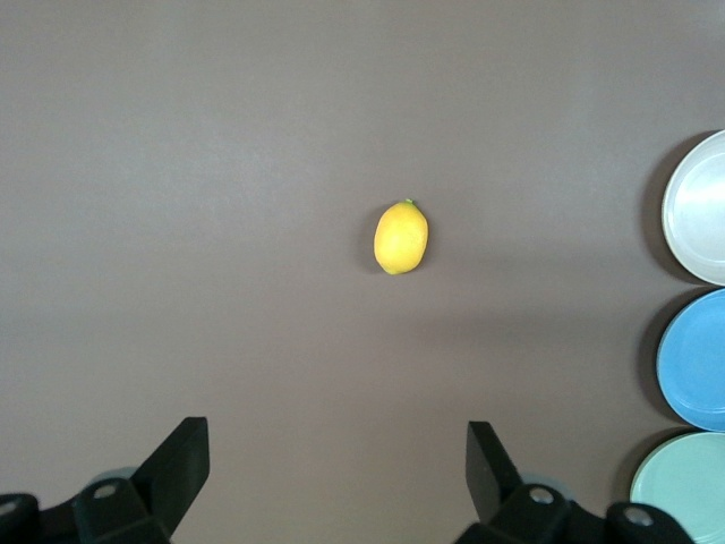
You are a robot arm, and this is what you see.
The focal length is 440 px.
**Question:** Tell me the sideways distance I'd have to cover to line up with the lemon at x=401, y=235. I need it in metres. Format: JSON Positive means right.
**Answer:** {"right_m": 0.051}

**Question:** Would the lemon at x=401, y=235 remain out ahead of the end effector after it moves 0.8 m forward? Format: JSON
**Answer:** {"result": false}

